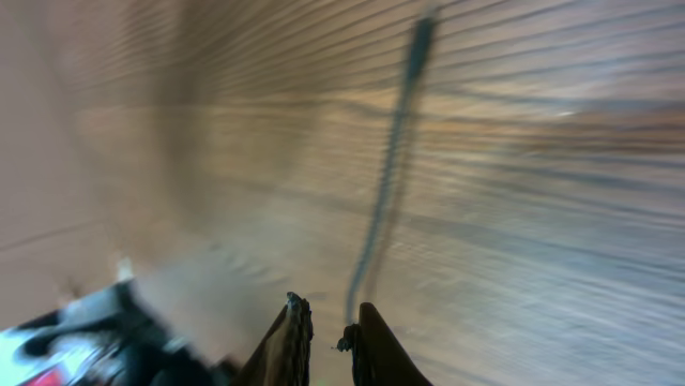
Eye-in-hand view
Input: Is the surface at (611, 20) or is the surface at (292, 127) the farther one from the camera? Tell me briefly.
Output: Farther: the surface at (292, 127)
Input: Between the surface at (242, 271) and the surface at (179, 311), which is further from where the shot was taken? Tell me briefly.
Output: The farther one is the surface at (179, 311).
Input: Which of the surface at (432, 80) and the surface at (293, 118) is at the greater distance from the camera? Tell me briefly.
Output: The more distant is the surface at (293, 118).
Input: Please report the distance between the lens and the surface at (340, 313). Tell me briefly.
Output: I'd say 29.1cm.
Input: Say how far the surface at (292, 127) is from the surface at (293, 118). Tell me briefly.
Output: Straight line: 0.7cm.
